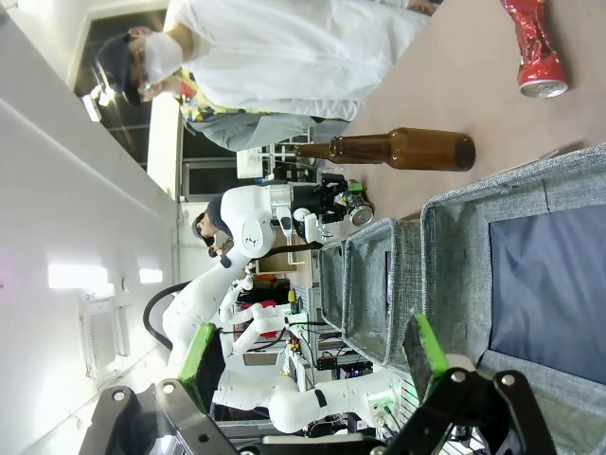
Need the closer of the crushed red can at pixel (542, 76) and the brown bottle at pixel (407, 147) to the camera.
crushed red can
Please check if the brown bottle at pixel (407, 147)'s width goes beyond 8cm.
No
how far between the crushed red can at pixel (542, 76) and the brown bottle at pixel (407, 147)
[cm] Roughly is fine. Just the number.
19
